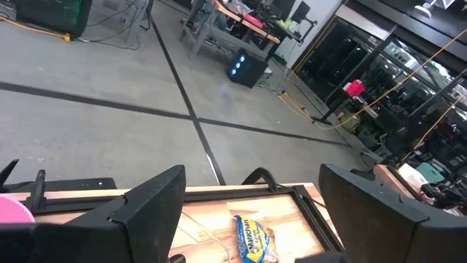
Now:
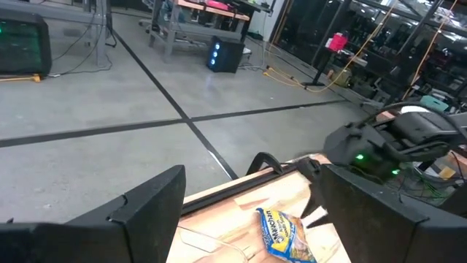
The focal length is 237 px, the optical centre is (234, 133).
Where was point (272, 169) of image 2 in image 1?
[267, 186]
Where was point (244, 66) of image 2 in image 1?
[261, 84]
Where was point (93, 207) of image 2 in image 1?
[83, 173]
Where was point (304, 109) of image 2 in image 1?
[306, 142]
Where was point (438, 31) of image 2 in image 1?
[452, 106]
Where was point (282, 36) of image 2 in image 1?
[304, 67]
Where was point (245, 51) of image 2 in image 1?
[266, 71]
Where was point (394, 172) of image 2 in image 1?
hidden
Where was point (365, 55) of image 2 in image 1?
[378, 108]
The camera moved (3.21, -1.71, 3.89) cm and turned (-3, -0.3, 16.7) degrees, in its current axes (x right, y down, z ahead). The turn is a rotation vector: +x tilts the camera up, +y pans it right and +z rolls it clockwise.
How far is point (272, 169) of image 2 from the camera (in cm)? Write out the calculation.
In image 1: (267, 186)
Lens distortion: small
With the camera's turn undone = (267, 186) rotated by (3, 0.3, -16.7) degrees = (280, 162)
Shift in x = 280 - 272 = 8 px, too small to triangulate
Depth: about 74.5 cm
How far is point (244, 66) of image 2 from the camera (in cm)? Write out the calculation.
In image 1: (261, 84)
Lens distortion: small
With the camera's turn undone = (261, 84) rotated by (3, 0.3, -16.7) degrees = (245, 65)
Shift in x = 245 - 244 = 1 px, too small to triangulate
Depth: about 442.4 cm
